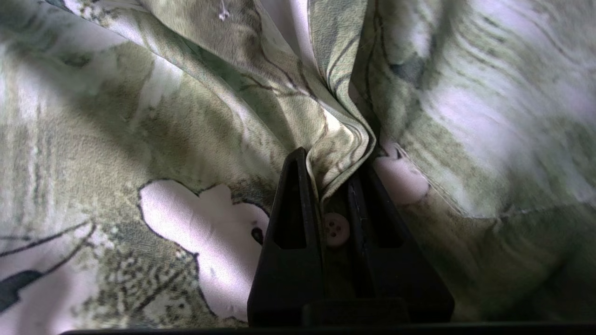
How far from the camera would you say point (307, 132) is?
around 4.7 inches
